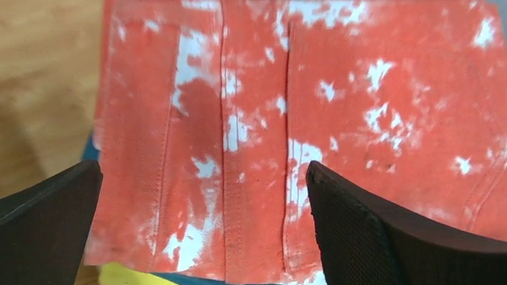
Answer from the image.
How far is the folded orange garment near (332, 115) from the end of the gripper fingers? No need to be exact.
The folded orange garment near (332, 115) lies roughly 0.12 m from the fingertips.
